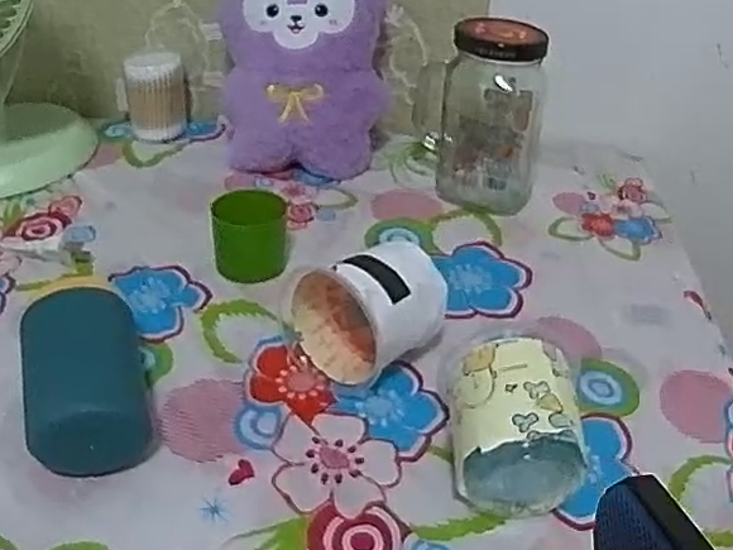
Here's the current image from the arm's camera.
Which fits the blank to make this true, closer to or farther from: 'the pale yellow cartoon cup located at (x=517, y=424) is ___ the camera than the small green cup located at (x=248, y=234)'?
closer to
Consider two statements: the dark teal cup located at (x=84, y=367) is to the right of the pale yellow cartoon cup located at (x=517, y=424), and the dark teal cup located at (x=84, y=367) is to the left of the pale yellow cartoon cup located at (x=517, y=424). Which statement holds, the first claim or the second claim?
the second claim
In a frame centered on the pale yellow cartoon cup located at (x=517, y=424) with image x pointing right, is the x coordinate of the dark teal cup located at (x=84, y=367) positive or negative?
negative
